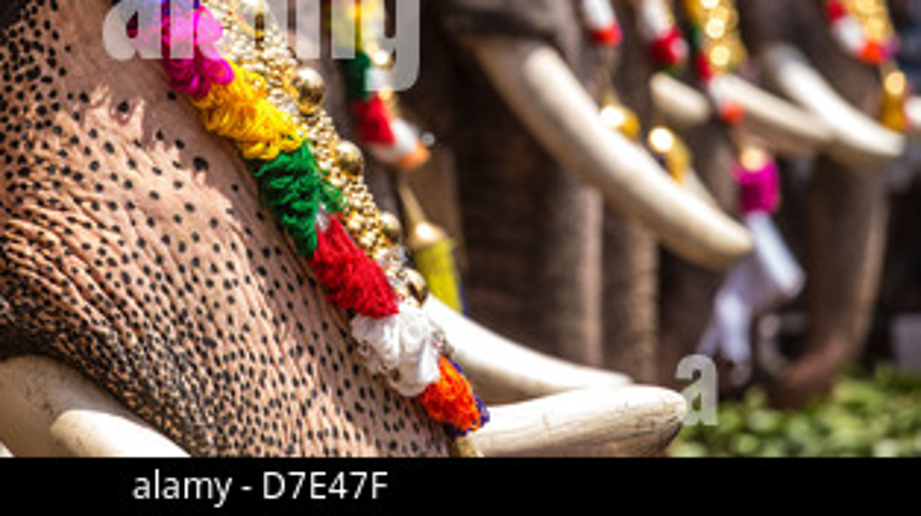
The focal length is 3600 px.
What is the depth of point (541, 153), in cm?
499.6
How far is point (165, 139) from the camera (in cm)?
321.6
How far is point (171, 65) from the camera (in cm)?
319.8
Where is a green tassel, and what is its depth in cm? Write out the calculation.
Location: (297, 194)
Endpoints: (280, 153), (315, 250)
Apparent size = sqrt((315 - 280)^2 + (250 - 153)^2) = 103 px
Actual size: about 9.1 cm
Distance = focal length * actual size / apparent size = 3600 * 9.1 / 103 = 318.1 cm
